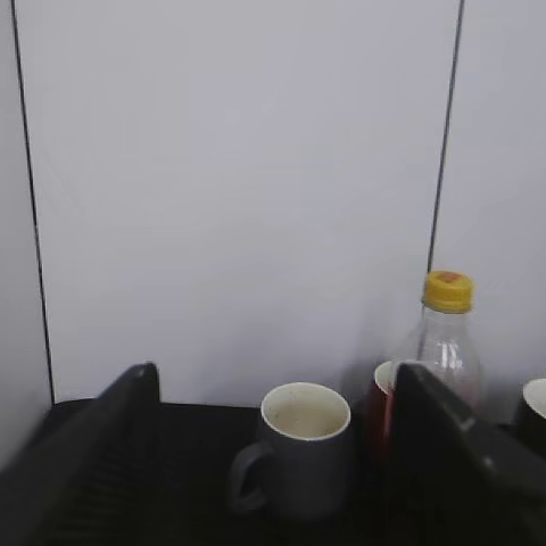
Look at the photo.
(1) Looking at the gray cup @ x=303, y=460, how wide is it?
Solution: 88 millimeters
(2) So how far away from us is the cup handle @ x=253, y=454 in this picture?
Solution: 446 millimeters
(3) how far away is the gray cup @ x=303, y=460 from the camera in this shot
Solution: 433 millimeters
